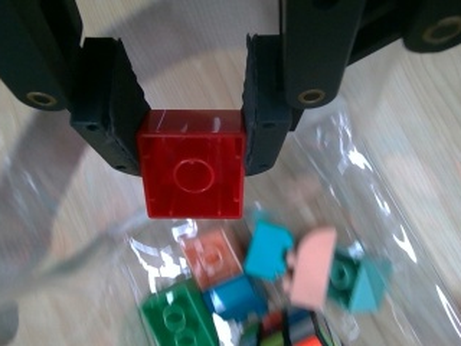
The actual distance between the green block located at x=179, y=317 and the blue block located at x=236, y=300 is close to 4 centimeters.
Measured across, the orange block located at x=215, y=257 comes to 3 centimeters.
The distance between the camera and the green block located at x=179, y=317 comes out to 19 centimeters.
